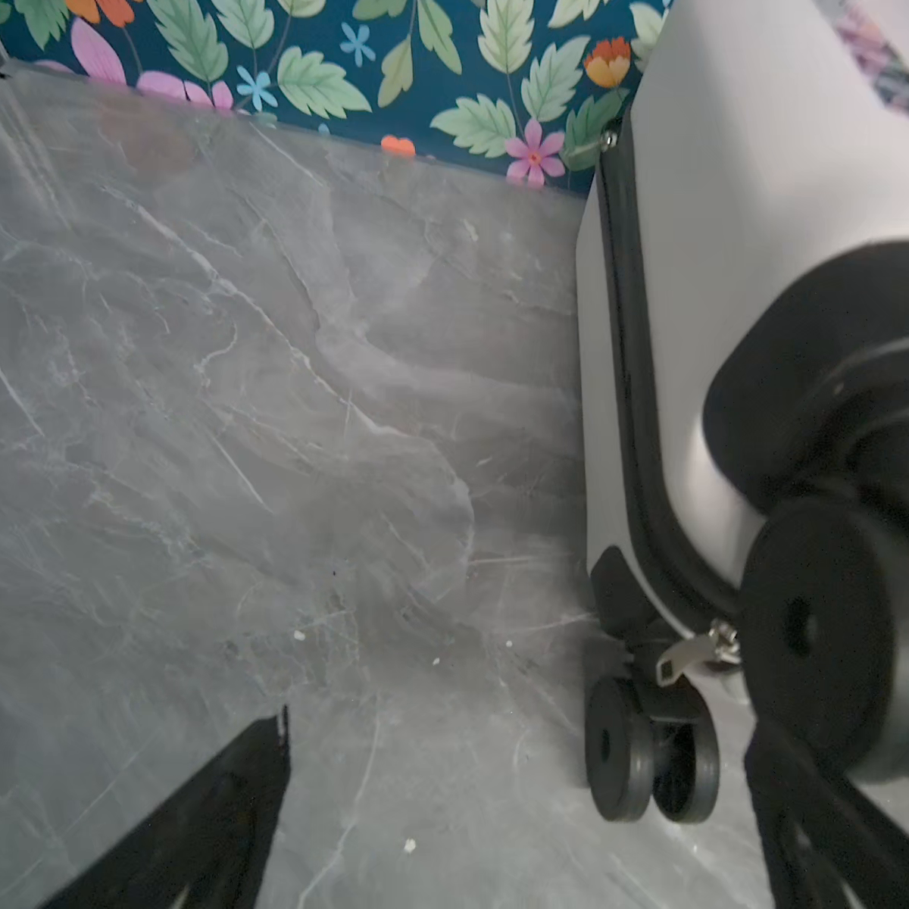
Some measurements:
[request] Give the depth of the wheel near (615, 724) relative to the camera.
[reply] 220 millimeters
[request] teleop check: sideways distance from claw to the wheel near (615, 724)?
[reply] right: 40 millimeters
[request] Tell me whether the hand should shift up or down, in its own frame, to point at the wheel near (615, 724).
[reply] down
